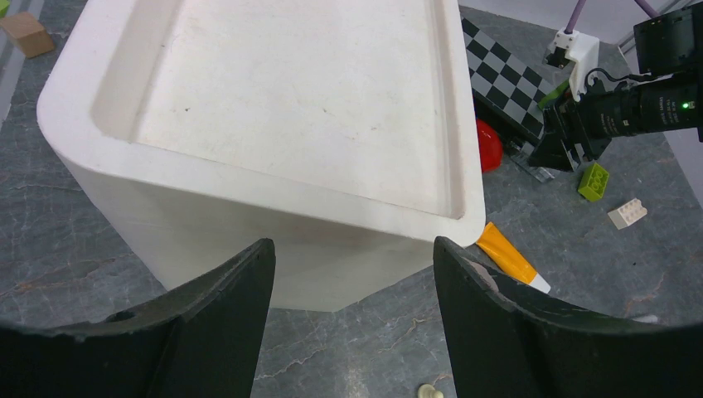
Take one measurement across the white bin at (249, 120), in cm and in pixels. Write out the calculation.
Physical size ≈ 19.2 cm
Edge pixels: (59, 155), (477, 155)
Apparent size = 477 - 59 = 418 px
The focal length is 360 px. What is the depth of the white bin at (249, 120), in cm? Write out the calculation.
Distance from the camera = focal length · physical size / apparent size = 360 · 19.2 / 418 = 16.5 cm
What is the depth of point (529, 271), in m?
0.47
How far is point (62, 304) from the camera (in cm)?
32.1
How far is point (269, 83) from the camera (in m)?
0.20
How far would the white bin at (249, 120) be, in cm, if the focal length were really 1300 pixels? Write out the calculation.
Distance from the camera = focal length · physical size / apparent size = 1300 · 19.2 / 418 = 59.7 cm
